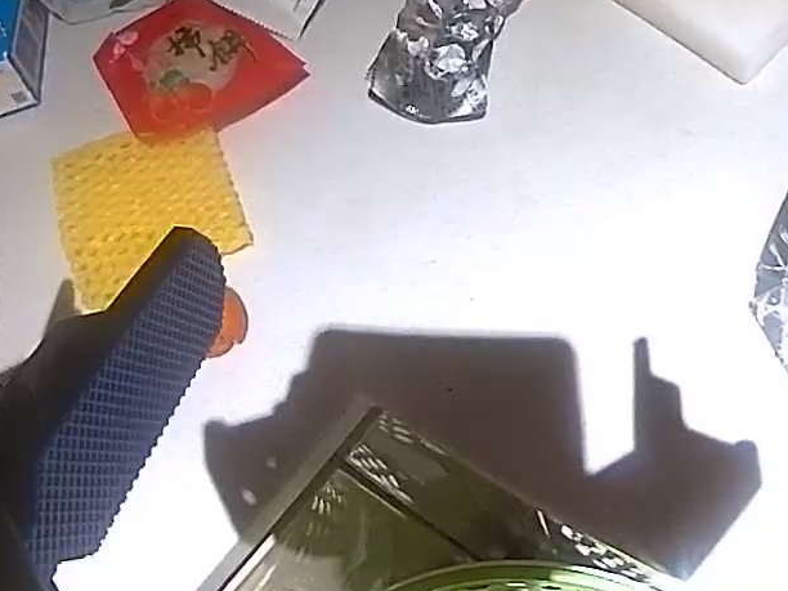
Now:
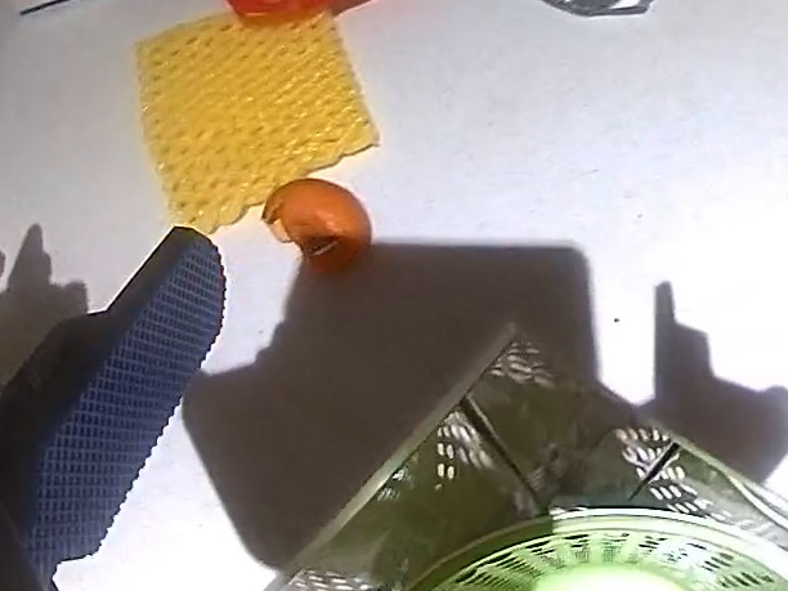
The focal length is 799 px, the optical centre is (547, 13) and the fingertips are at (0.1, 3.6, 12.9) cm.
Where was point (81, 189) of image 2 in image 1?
[11, 288]
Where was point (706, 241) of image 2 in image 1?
[534, 318]
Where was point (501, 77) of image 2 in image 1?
[356, 182]
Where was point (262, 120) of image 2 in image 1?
[155, 225]
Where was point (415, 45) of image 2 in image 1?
[283, 156]
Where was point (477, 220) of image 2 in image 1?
[333, 307]
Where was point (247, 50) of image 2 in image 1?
[144, 164]
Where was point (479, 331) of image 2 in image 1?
[338, 406]
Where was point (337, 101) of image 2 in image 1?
[217, 207]
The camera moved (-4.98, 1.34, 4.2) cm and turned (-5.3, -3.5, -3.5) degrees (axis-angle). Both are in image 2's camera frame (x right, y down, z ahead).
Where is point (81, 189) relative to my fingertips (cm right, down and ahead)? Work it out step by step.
In image 1: (11, 288)
Lens distortion: too large to triangulate
Depth by eye: about 28.7 cm
Right of the camera: about -19.5 cm
Down from the camera: about 7.4 cm
From the fingertips = (right, down, depth) - fingertips = (-19.5, 7.4, 28.7) - (0.1, 3.6, 12.9) = (-19.6, 3.8, 15.8) cm
Is that point where the fingertips would close? no
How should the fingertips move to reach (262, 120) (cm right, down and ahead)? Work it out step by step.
In image 1: (155, 225)
Lens distortion: too large to triangulate
Depth by eye: about 29.3 cm
Right of the camera: about -11.0 cm
Down from the camera: about 4.2 cm
From the fingertips = (right, down, depth) - fingertips = (-11.0, 4.2, 29.3) - (0.1, 3.6, 12.9) = (-11.1, 0.6, 16.4) cm
Is that point where the fingertips would close? no
